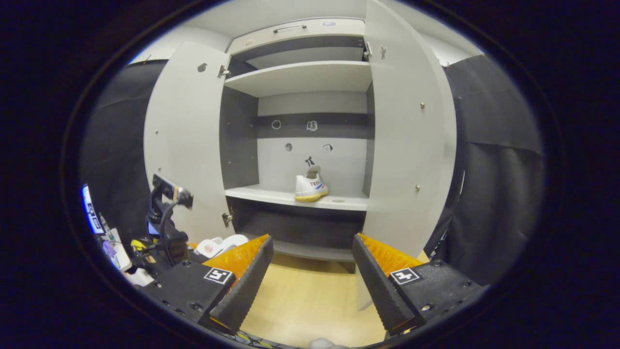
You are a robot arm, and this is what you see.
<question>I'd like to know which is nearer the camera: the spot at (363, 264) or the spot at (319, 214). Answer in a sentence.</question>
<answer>Looking at the spot at (363, 264) and the spot at (319, 214), what sits nearer the lens is the spot at (363, 264).</answer>
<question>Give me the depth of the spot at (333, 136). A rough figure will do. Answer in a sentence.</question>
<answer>Looking through the camera, the spot at (333, 136) is about 24 inches away.</answer>
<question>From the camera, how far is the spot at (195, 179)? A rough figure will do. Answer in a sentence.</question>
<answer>From the viewpoint of this photo, the spot at (195, 179) is 14 inches away.</answer>
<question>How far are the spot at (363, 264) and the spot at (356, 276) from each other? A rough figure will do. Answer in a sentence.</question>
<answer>The distance separating the spot at (363, 264) and the spot at (356, 276) is roughly 19 inches.</answer>
